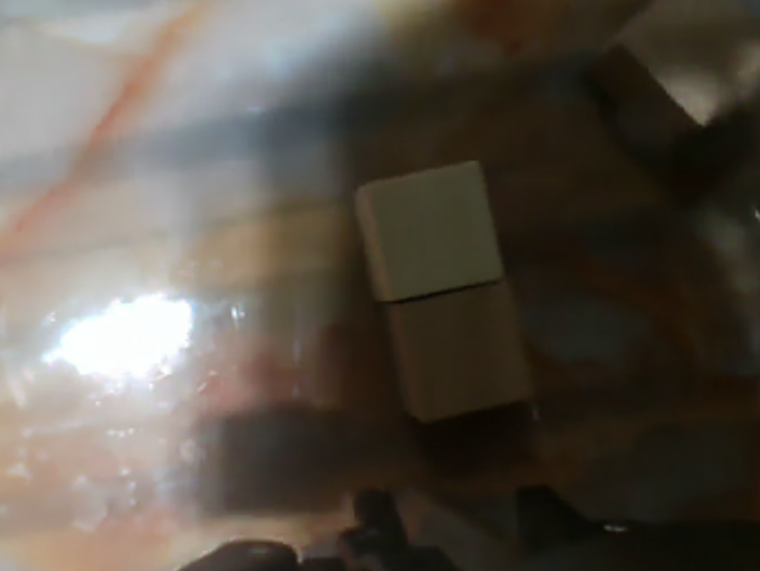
The width of the block at (424, 210) is 3 cm.
